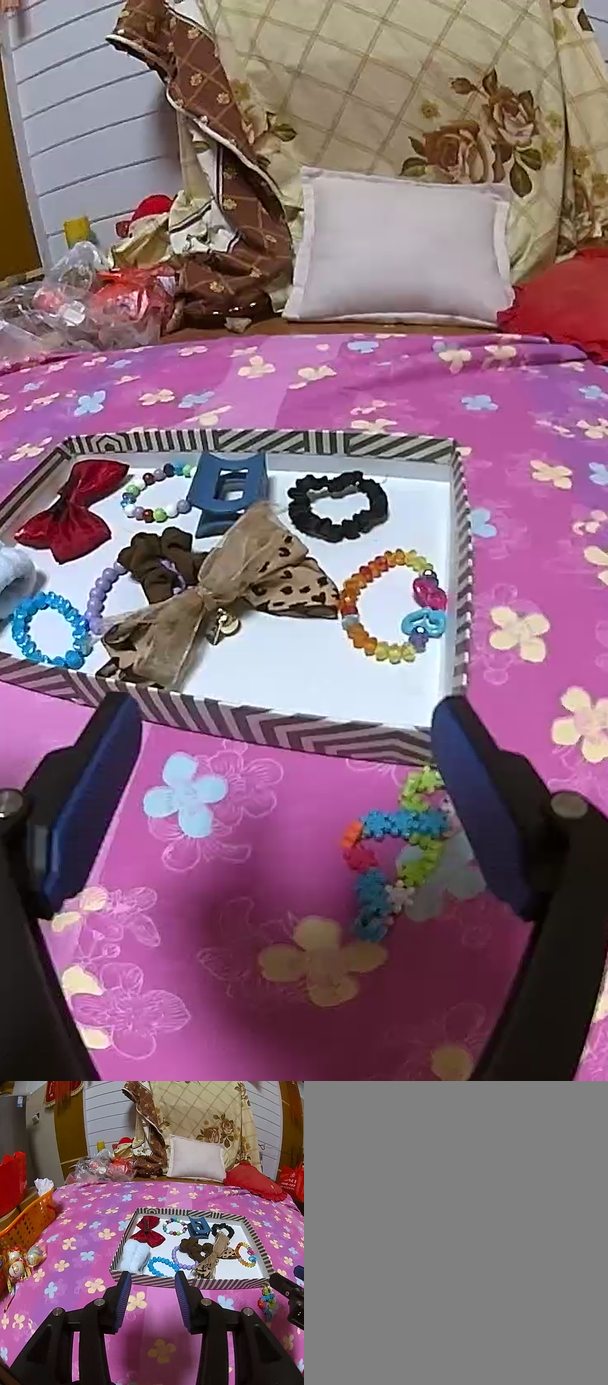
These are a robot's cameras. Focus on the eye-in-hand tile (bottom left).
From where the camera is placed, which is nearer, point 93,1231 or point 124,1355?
point 124,1355

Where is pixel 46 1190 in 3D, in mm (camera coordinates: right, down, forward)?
(-376, -153, 393)

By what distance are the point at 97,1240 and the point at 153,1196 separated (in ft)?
0.989

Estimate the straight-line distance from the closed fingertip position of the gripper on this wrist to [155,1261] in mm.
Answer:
167

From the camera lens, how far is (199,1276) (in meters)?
0.244

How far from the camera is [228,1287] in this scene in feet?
0.738

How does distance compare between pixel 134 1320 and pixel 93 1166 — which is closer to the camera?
pixel 134 1320

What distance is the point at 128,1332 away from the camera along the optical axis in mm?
184

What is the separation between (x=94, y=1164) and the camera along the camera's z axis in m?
0.836

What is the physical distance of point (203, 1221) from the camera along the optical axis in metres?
0.363

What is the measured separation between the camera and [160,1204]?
0.501m

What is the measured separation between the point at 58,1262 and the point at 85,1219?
0.632ft

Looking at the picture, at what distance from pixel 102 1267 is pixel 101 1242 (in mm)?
82

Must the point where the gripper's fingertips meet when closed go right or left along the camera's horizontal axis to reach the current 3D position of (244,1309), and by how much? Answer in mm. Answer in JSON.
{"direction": "right", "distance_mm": 53}

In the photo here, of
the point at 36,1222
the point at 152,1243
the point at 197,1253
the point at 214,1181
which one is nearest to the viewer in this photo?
the point at 197,1253

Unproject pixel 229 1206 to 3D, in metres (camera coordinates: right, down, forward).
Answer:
(0.297, -0.106, 0.491)

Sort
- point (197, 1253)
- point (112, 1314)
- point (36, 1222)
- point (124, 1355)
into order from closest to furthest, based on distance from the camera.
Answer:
point (112, 1314)
point (124, 1355)
point (197, 1253)
point (36, 1222)

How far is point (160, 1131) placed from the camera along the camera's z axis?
0.777 metres

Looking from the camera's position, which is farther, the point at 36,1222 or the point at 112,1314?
the point at 36,1222

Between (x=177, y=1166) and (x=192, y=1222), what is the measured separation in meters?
0.650

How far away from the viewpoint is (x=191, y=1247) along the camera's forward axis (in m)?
0.293

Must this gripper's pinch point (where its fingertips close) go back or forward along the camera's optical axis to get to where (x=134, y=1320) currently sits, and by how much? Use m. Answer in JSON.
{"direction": "forward", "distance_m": 0.072}

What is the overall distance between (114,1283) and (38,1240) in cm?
33.9

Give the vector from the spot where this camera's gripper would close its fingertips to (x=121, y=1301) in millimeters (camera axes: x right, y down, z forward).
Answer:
(-21, 4, -47)

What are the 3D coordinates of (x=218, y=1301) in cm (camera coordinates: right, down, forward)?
(11.9, 12.2, 21.6)

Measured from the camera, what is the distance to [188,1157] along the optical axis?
0.840 m

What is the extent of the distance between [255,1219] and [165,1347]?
488 mm
